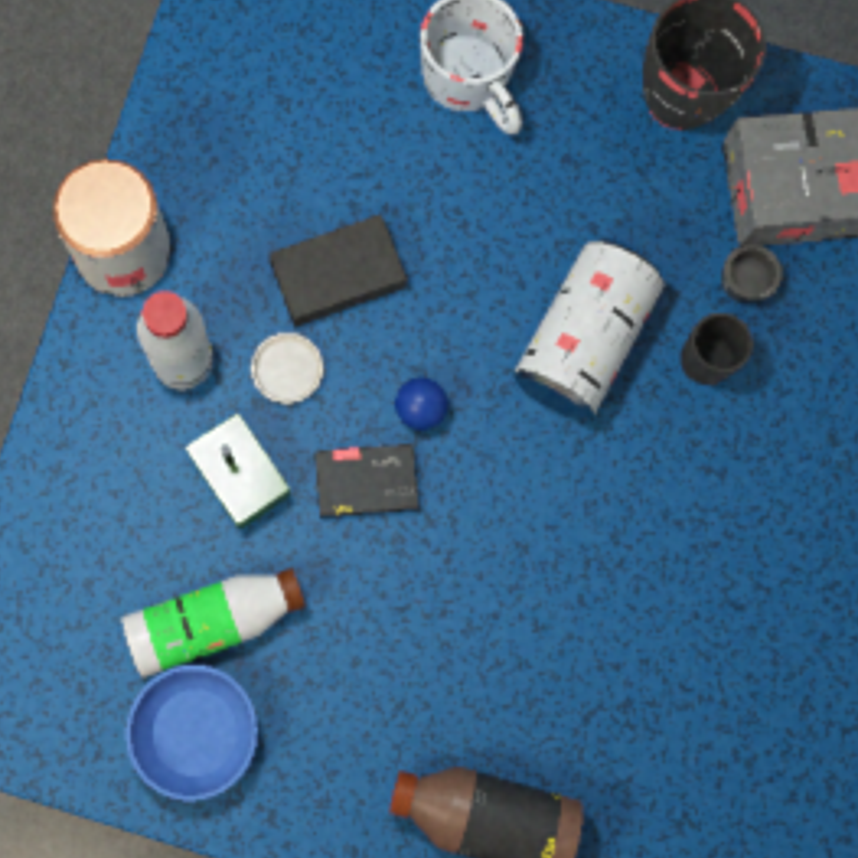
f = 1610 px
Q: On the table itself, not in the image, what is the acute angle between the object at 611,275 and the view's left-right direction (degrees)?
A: approx. 61 deg
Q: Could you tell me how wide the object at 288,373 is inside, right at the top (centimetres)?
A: approx. 5.1 centimetres
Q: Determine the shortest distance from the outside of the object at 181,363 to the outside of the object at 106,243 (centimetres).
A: approx. 3.8 centimetres
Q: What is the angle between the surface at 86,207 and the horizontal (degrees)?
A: approx. 0 deg
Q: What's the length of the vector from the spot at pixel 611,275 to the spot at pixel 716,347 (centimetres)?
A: approx. 11.1 centimetres
